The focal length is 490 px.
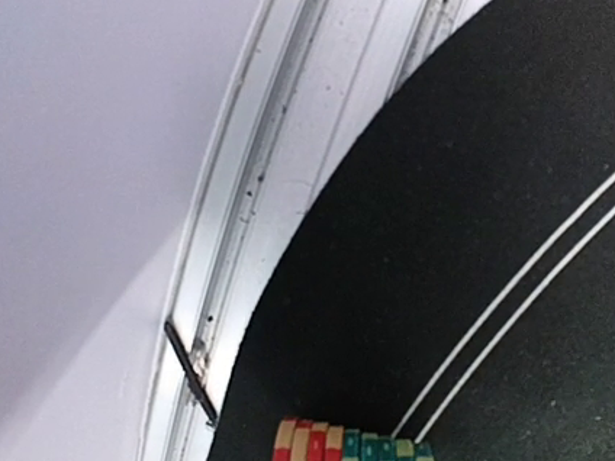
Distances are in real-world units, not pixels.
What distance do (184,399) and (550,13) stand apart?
6.68 inches

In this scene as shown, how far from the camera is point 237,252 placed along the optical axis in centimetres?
16.3

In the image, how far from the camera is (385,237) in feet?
0.328

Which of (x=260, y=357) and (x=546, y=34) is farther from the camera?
(x=260, y=357)

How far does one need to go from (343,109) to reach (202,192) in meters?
0.054

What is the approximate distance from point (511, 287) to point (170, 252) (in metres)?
0.111

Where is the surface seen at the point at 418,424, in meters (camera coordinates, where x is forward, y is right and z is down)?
(0.103, 0.025, 0.044)

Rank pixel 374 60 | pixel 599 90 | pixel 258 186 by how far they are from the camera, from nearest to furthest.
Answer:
pixel 599 90
pixel 374 60
pixel 258 186

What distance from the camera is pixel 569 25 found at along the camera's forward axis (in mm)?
86

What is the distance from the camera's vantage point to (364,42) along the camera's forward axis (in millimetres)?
144

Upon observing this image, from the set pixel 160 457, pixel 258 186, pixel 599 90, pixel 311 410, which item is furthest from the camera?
pixel 160 457

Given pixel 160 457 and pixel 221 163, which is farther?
pixel 160 457

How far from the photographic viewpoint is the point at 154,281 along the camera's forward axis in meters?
0.159

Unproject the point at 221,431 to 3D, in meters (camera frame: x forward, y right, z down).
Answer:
(0.114, -0.022, 0.050)

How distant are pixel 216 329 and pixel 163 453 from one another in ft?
0.205

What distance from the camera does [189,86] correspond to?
138 mm

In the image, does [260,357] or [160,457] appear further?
[160,457]

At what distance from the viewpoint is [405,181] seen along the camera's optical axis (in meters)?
0.098

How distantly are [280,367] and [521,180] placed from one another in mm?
67

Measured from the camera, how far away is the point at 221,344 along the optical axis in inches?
6.56

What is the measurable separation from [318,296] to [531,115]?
0.194ft

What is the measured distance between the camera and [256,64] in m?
0.153

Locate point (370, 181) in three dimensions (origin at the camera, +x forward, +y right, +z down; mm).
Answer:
(99, 13, -10)
